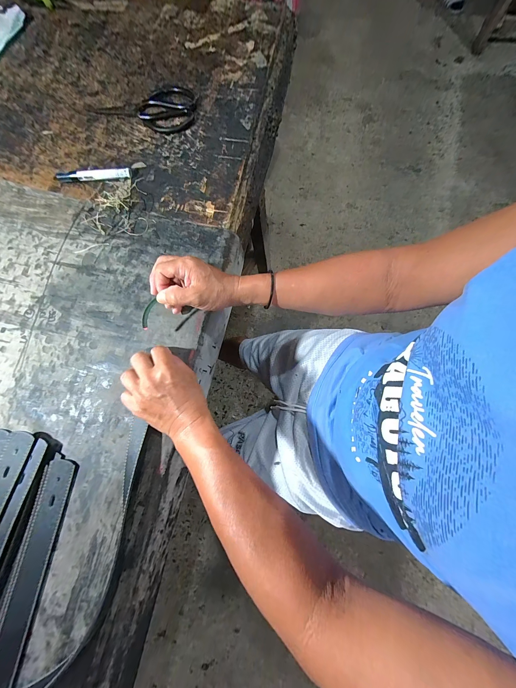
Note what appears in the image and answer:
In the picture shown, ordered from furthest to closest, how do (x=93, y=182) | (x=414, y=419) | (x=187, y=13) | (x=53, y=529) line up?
(x=187, y=13) → (x=93, y=182) → (x=53, y=529) → (x=414, y=419)

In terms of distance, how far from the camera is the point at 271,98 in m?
0.530

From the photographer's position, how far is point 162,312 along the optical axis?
15.92 inches

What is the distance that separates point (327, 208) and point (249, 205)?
1.040 m

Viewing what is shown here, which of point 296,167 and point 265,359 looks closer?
point 265,359

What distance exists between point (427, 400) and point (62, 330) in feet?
1.648

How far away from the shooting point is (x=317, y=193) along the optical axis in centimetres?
139.8

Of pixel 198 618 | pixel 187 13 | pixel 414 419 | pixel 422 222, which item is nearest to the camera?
pixel 414 419

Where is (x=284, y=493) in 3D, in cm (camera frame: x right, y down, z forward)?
(4.8, 27.3, 46.8)

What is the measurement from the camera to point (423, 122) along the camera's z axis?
1.418 meters

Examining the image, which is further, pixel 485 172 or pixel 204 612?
pixel 485 172

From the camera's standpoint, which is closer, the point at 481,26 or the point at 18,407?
the point at 18,407

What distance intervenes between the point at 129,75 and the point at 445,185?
1.478m

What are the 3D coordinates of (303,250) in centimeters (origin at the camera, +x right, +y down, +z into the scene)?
(23.1, -47.4, 129.6)

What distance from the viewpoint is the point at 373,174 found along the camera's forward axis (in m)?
1.384

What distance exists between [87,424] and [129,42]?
791mm

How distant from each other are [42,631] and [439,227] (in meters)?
1.813

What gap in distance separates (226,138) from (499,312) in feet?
1.727

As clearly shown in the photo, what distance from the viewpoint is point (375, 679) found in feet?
0.532

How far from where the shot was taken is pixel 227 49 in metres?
0.529

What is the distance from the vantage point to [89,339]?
15.76 inches

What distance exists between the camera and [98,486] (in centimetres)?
34.8

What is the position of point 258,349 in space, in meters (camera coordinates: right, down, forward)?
(0.002, 0.014, 0.658)
